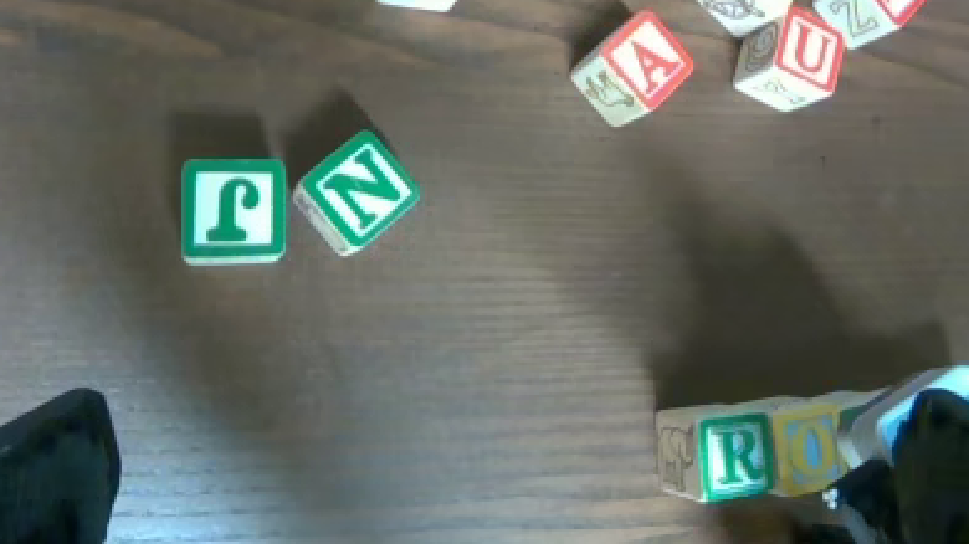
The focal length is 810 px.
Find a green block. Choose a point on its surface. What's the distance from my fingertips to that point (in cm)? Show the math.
Where the fingertips would meet: pixel (492, 438), depth ≈ 9.5 cm
Green block: pixel (232, 190), depth ≈ 24.9 cm
Ahead = object depth - fingertip depth = 24.9 - 9.5 = 15.4 cm
Right of the fingertips ≈ -8.2 cm
Down from the fingertips ≈ -2.2 cm
Distance = √(ahead² + right² + down²) = √(15.4² + (-8.2)² + (-2.2)²) = 17.6 cm
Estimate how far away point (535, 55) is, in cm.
32.6
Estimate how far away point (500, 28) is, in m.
0.323
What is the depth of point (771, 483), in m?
0.290
